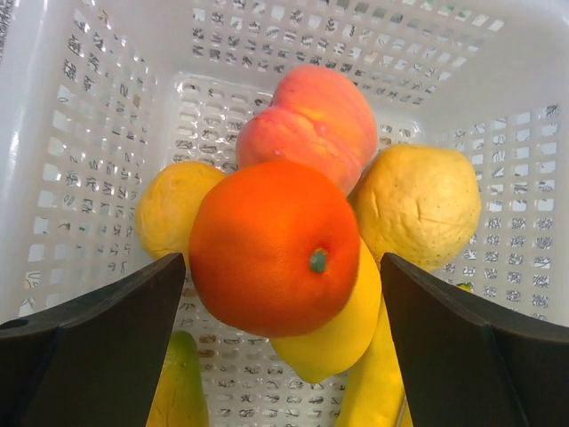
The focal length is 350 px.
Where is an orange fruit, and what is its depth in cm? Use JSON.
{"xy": [273, 249], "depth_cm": 11.8}
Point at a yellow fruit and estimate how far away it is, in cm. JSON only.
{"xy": [323, 353], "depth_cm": 16.7}
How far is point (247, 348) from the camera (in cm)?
23.1
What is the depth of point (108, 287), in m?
0.103
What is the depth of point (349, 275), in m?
0.136
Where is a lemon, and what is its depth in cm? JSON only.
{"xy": [415, 200], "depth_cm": 18.7}
